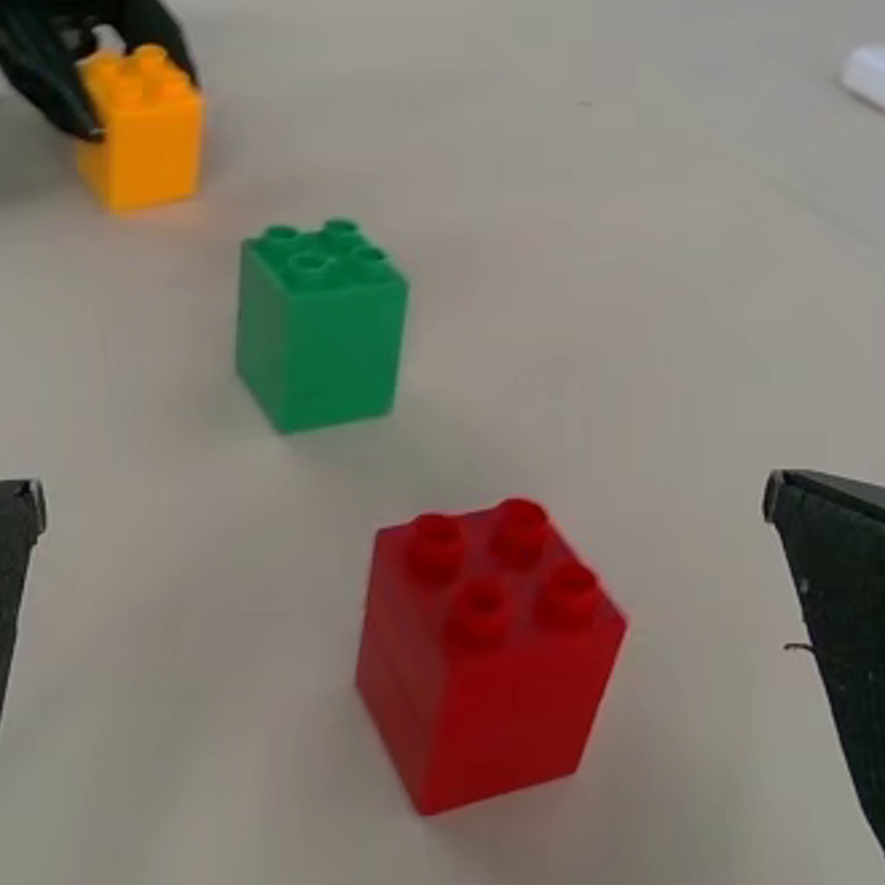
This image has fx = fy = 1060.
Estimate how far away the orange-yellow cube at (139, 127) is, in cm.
34.2
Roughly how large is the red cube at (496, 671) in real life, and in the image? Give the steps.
True span ≈ 4.8 cm
Edges: (453, 519), (529, 784)
Span in the image = √((529 − 453)² + (784 − 519)²) = 276 px
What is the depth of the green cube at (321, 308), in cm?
26.0
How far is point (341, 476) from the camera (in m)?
0.25
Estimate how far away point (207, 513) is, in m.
0.23
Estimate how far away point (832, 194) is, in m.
0.43
